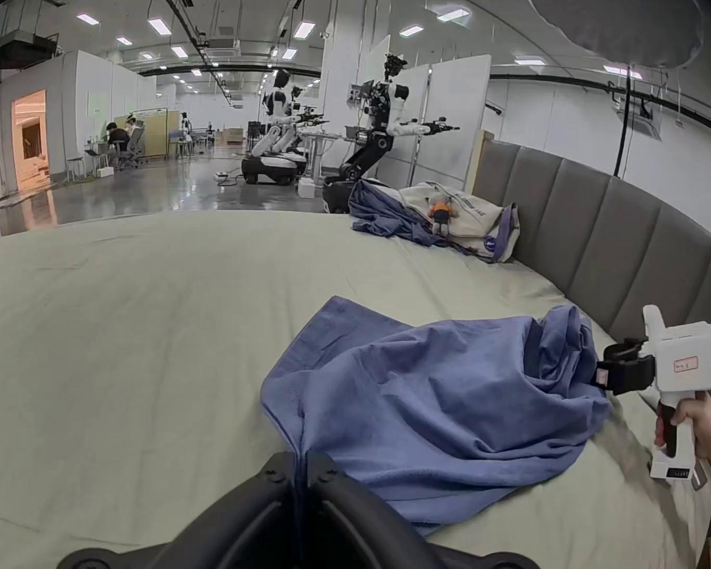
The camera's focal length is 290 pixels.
Seen from the camera, the point at (226, 239) lies at a depth of 55.5 cm.
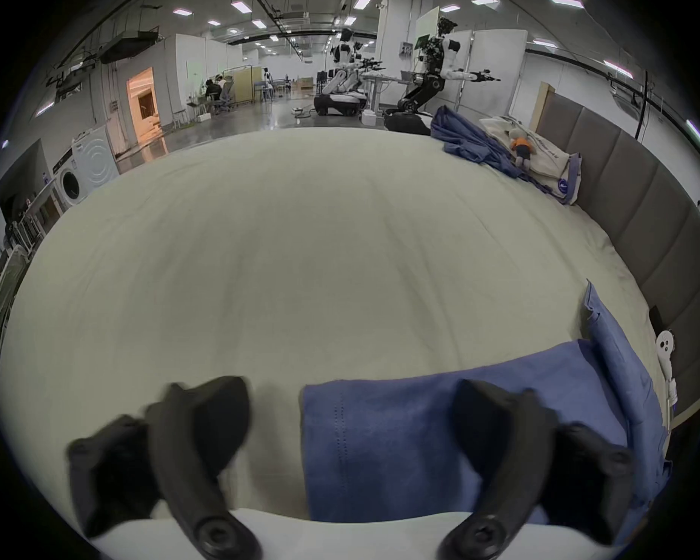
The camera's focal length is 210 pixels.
Seen from the camera, the point at (245, 206) lies at a depth of 20.5 cm.
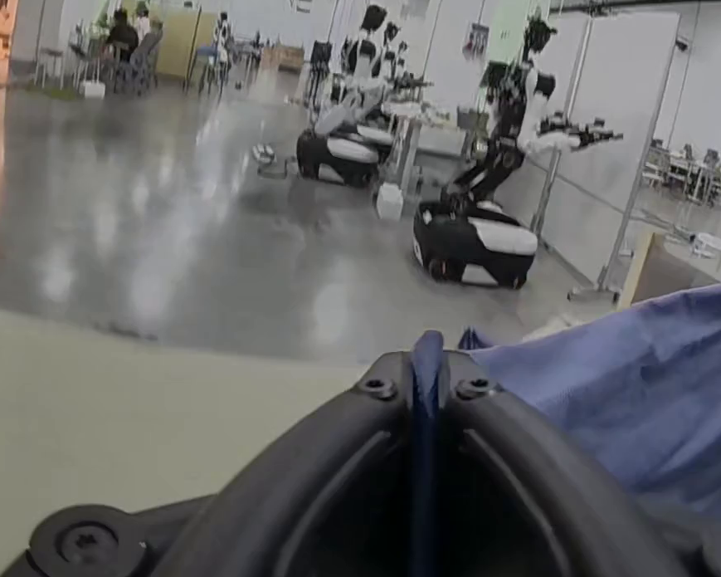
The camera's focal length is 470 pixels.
Seen from the camera, the point at (26, 320) lies at a depth of 86.7 cm.
